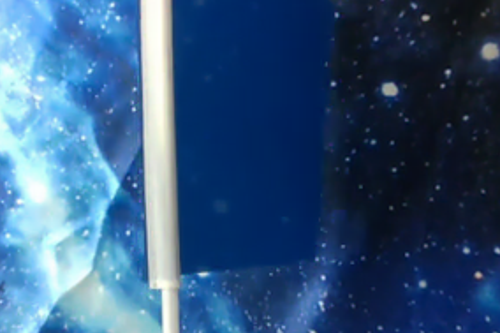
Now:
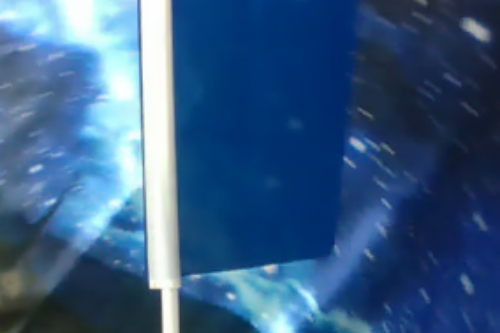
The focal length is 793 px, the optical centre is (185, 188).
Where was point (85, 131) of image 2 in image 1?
[4, 239]
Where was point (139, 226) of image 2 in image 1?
[71, 332]
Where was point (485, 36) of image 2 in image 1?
[396, 92]
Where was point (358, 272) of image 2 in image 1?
out of view
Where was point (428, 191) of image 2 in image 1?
[365, 257]
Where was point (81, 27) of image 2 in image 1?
out of view
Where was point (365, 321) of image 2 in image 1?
out of view
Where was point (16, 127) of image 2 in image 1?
out of view
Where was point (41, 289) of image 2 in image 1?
out of view
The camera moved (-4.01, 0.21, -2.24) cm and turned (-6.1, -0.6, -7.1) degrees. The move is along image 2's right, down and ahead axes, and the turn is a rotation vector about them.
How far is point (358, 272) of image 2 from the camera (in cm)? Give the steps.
Match in image 1: out of view, so can't triangulate
Estimated depth: about 48.7 cm
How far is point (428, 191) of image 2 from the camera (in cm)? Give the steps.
Match in image 1: (365, 257)
Lens distortion: small
Without the rotation = (365, 257) rotated by (6.1, 0.6, 7.1) degrees = (368, 195)
Parallax in x = 368 - 428 = -60 px
Pixels from centre = 368 - 185 = 183 px
Depth = (focal length * move right - pixels from centre * move ahead) / parallax = (793 * (-4.01) - 183 * (-2.24)) / (-60) = (-3179.93 - (-409.92)) / (-60) = -2770.01 / (-60) = 46.2 cm
